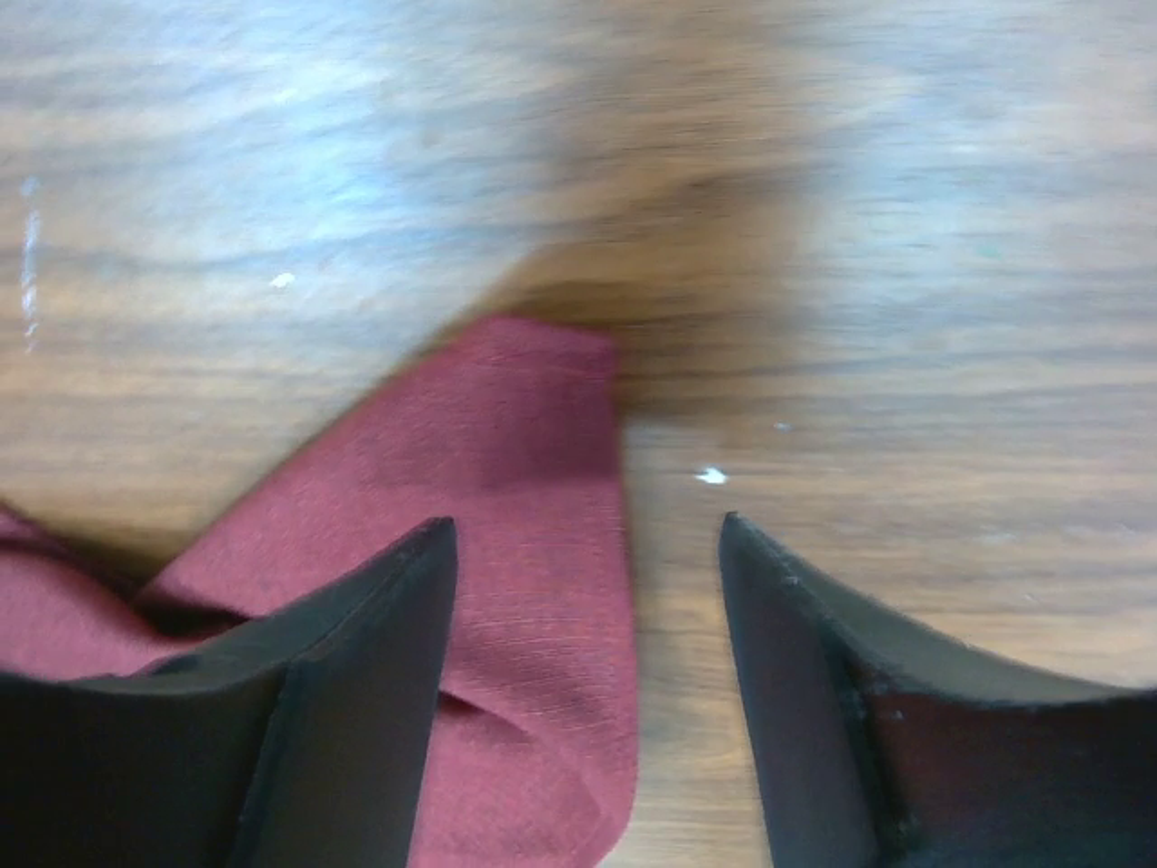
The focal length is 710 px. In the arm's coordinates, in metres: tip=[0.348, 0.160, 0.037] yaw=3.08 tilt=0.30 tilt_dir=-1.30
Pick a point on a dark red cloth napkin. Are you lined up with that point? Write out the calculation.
Dark red cloth napkin: pixel (492, 434)
Spot straight below the gripper: (597, 467)
Gap right in the image ≈ -0.025 m
Gap up in the image ≈ 0.008 m
Image right, in the arm's axes = (cos(yaw), sin(yaw)) = (cos(3.08), sin(3.08)) = (-0.998, 0.062)
Image up, in the arm's axes = (-sin(yaw), cos(yaw)) = (-0.062, -0.998)
Move = gap right × image right + gap up × image up = -0.025 × (-0.998, 0.062) + 0.008 × (-0.062, -0.998) = (0.024, -0.010) m
New position = tip + move = (0.348, 0.160) + (0.024, -0.010) = (0.372, 0.150) m
Length of the move = √(0.024² + (-0.010)²) = 0.026 m
Lined up (within 0.02 m)? 0.026 ≥ 0.02, so no
